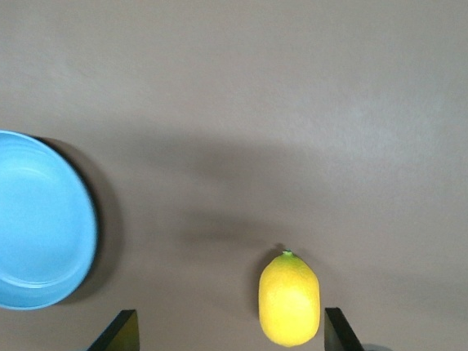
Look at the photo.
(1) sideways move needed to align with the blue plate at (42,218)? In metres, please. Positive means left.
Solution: 0.222
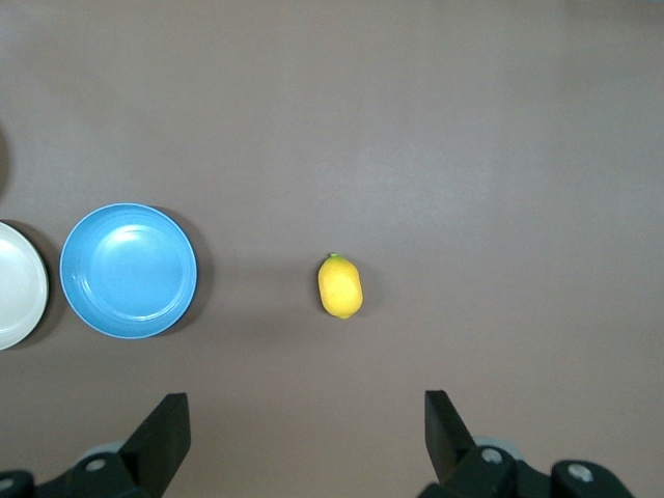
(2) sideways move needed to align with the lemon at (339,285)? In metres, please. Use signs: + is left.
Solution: -0.022
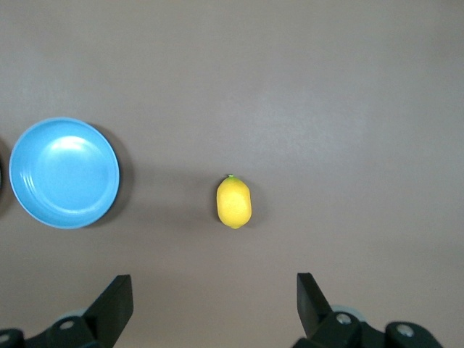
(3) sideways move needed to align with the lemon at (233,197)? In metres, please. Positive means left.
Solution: -0.013
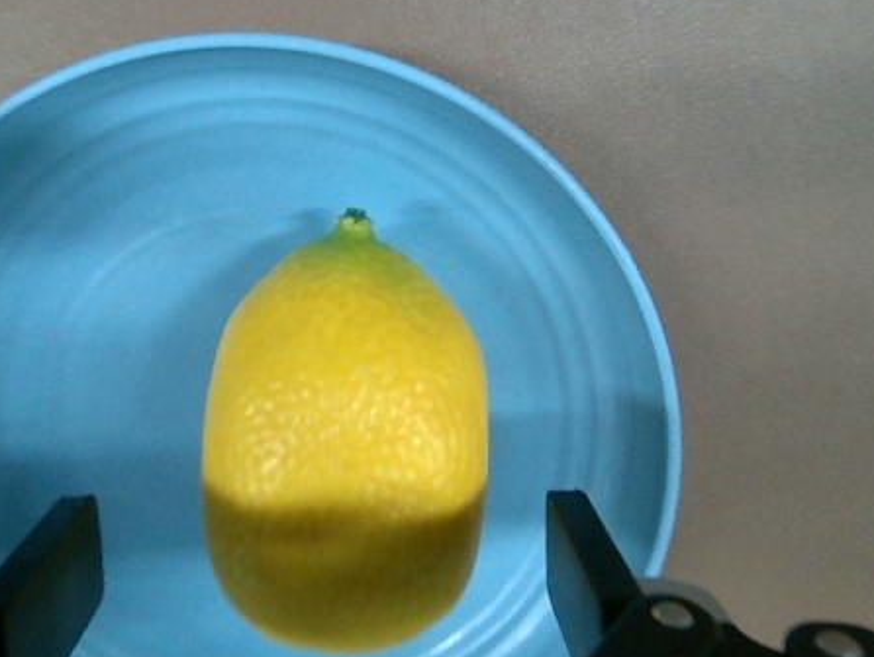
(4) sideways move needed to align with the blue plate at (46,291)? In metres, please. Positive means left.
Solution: 0.070
